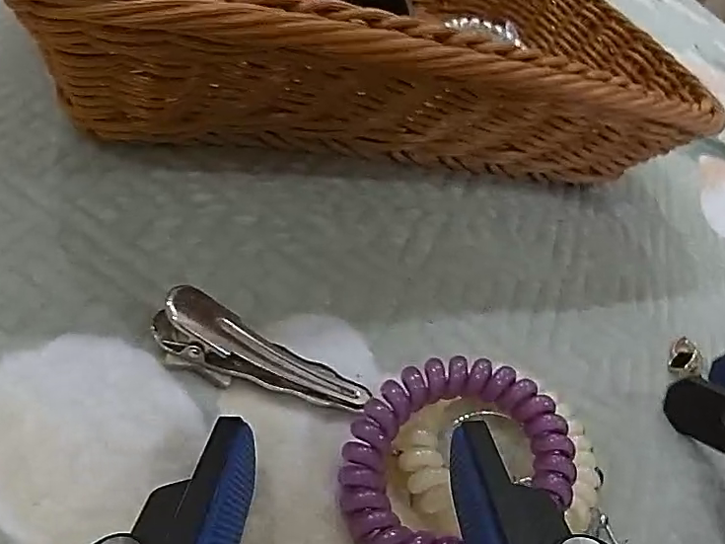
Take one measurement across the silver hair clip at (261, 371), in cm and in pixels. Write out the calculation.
Real size ≈ 4.5 cm
Endpoints: (157, 310), (322, 407)
Apparent size = √((322 − 157)² + (407 − 310)²) = 191 px
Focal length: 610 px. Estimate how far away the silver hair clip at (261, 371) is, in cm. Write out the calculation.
Depth = focal length × real size ÷ apparent size = 610 × 4.5 ÷ 191 = 14.4 cm
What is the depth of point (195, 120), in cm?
17.2
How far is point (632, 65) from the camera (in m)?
0.270
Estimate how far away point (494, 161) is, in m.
0.232
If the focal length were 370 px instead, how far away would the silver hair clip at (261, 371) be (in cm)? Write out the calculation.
Depth = focal length × real size ÷ apparent size = 370 × 4.5 ÷ 191 = 8.7 cm
